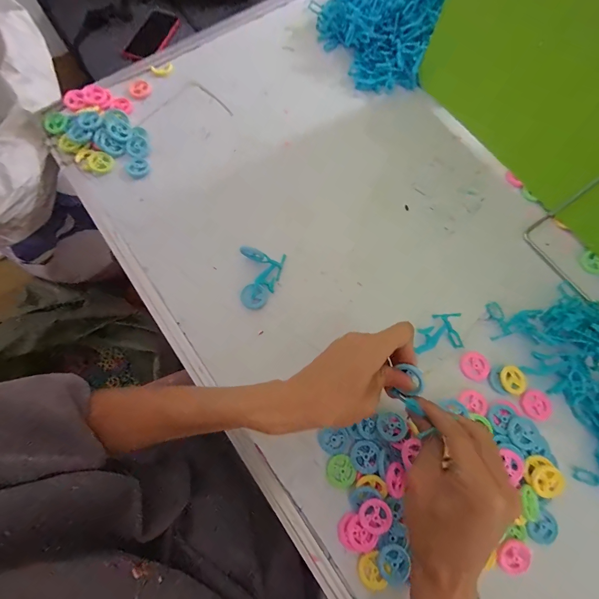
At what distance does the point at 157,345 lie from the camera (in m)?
0.688

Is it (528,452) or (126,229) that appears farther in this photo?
(126,229)

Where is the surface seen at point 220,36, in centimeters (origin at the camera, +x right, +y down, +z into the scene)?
(-12.3, -40.6, 47.9)

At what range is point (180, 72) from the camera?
0.462 m

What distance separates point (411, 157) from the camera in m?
0.422

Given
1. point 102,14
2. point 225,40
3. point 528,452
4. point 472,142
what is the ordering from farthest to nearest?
point 102,14, point 225,40, point 472,142, point 528,452

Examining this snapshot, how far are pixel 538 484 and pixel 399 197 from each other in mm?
342

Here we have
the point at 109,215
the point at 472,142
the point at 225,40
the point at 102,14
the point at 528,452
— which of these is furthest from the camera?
the point at 102,14

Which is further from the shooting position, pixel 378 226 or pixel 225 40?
pixel 225 40

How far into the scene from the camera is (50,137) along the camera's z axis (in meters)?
0.419

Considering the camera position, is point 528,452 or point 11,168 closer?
point 528,452

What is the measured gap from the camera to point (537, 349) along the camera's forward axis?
336mm

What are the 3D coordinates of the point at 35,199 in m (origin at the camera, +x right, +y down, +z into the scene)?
(-0.360, -0.136, 0.422)

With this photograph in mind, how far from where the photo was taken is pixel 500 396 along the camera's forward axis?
0.332 meters

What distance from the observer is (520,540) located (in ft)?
0.946

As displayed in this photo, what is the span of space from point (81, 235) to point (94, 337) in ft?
0.663

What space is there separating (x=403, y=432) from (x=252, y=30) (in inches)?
23.68

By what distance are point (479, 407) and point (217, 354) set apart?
0.286 m

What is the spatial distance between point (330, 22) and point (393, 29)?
0.104m

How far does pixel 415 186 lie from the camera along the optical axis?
0.409 meters

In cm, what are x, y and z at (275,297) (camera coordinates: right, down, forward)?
(-2.9, -0.2, 36.3)

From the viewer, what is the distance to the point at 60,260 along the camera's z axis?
0.612 meters

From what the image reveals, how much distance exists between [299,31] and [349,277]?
40.6cm
